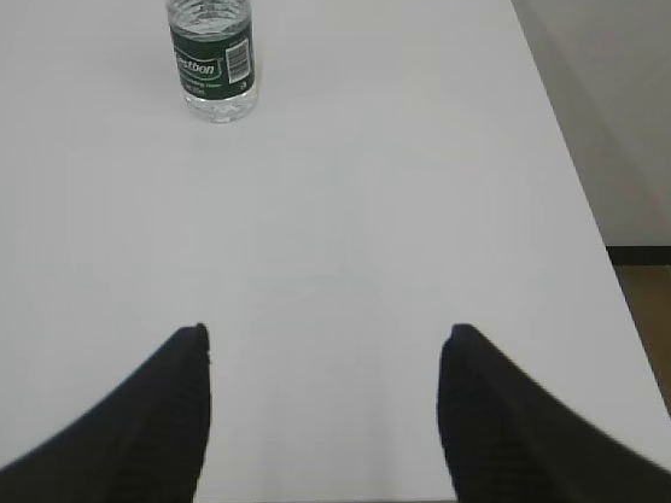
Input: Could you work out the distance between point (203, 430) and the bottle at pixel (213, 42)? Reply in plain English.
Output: The actual distance between point (203, 430) and the bottle at pixel (213, 42) is close to 329 mm.
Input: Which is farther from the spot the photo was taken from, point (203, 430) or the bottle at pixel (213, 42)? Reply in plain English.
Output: Of point (203, 430) and the bottle at pixel (213, 42), the more remote from the camera is the bottle at pixel (213, 42).
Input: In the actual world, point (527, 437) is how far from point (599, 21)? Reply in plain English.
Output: The estimated distance from point (599, 21) to point (527, 437) is 824 mm.
